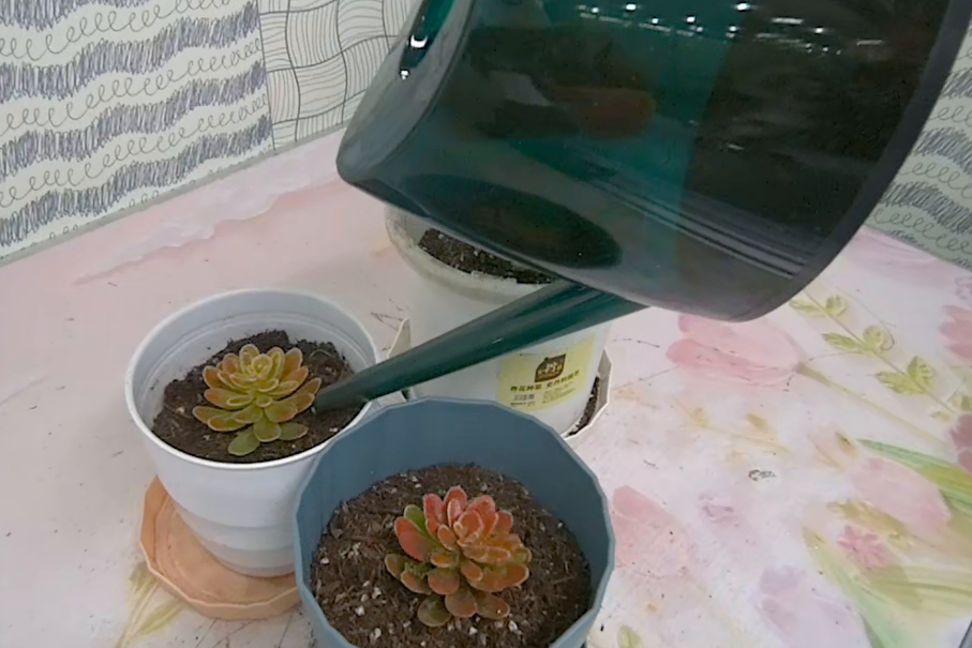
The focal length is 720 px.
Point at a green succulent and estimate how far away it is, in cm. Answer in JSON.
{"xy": [257, 387], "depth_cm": 37.2}
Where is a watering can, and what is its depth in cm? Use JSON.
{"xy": [651, 96], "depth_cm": 20.7}
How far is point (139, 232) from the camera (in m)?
0.682
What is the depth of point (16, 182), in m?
0.645
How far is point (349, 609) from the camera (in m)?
0.312
